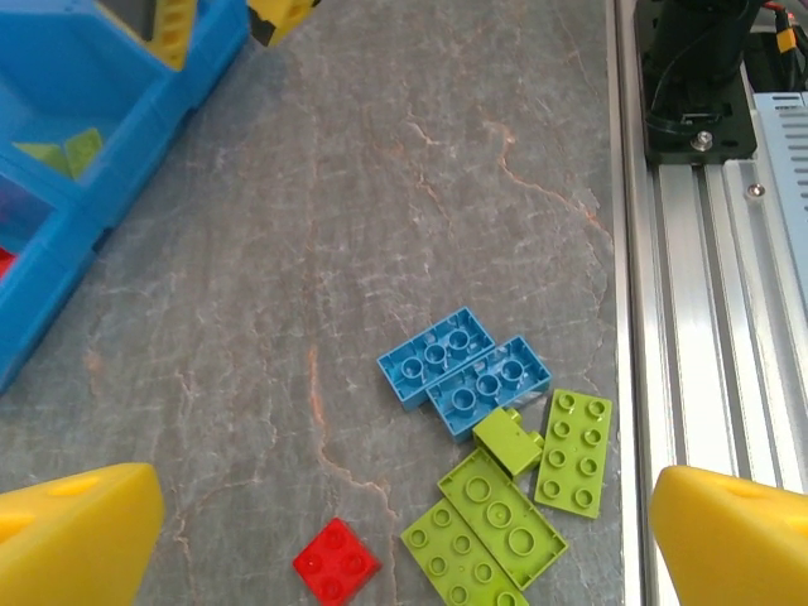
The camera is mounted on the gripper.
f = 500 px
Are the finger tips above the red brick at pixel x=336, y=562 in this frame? Yes.
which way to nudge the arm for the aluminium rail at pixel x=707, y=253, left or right Right, no doubt.
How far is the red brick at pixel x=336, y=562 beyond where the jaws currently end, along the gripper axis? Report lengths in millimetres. The red brick at pixel x=336, y=562 is 98 mm ahead.
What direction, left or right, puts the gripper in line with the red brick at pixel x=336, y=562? It's left for the red brick at pixel x=336, y=562.
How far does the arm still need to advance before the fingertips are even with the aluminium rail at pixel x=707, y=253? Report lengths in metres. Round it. I'd say 0.23 m.
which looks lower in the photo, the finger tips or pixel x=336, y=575 In the photo, pixel x=336, y=575 appears lower than the finger tips.
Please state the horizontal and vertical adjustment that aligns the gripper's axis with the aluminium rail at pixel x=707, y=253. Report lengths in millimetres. You'd move 195 mm to the right and 37 mm down.
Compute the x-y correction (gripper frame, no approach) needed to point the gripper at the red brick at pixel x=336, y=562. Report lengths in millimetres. The alignment correction needed for the red brick at pixel x=336, y=562 in the gripper's own frame is 34 mm to the left and 154 mm down.
